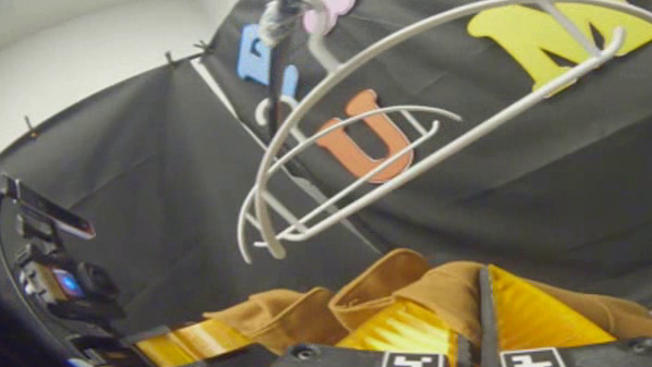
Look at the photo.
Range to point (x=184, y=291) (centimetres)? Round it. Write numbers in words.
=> One hundred twenty-eight centimetres
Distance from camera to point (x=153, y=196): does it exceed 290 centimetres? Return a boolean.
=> False
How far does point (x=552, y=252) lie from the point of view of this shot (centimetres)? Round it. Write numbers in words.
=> One hundred four centimetres
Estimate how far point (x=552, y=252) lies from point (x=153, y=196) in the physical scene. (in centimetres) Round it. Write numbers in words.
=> One hundred fifty-three centimetres
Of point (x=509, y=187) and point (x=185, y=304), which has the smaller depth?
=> Point (x=509, y=187)
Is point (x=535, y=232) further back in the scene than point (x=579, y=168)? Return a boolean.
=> True
